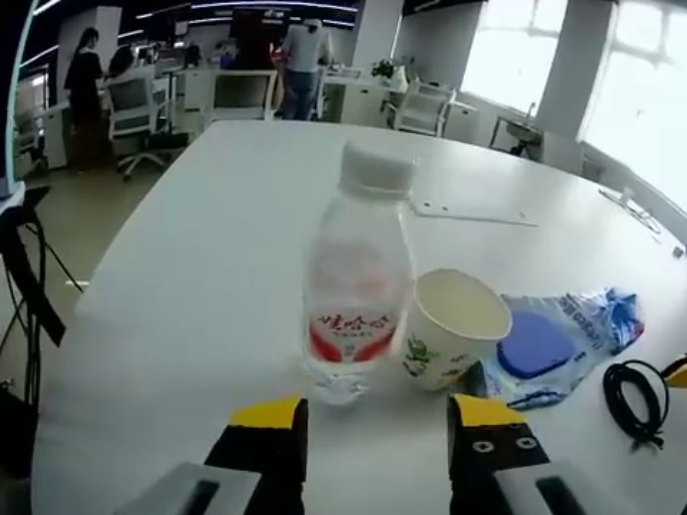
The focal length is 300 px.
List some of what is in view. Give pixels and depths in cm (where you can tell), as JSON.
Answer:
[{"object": "cream paper cup", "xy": [452, 328]}, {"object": "white counter", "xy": [225, 255], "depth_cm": 32.4}, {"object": "coiled black cable", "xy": [630, 402]}]

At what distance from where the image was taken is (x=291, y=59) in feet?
7.325

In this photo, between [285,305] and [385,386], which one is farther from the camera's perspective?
[285,305]

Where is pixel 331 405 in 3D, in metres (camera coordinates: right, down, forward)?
(-0.011, 0.107, 0.202)

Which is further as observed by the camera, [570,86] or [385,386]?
[570,86]

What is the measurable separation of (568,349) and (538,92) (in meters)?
3.640

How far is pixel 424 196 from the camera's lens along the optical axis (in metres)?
0.525

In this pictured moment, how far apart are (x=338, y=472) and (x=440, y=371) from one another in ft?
0.327

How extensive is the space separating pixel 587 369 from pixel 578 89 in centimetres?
311.0

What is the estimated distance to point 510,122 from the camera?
2.572 metres

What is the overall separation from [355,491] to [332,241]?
0.158 m

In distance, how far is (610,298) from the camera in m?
0.324

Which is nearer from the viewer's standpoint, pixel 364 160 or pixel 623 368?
pixel 364 160

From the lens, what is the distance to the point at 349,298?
5.04 inches

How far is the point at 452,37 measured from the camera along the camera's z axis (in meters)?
3.911

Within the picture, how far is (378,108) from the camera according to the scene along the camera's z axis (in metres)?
2.932

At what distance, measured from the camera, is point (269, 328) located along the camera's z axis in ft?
0.832

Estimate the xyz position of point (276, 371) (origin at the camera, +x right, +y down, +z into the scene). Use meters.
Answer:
(-0.053, 0.087, 0.220)
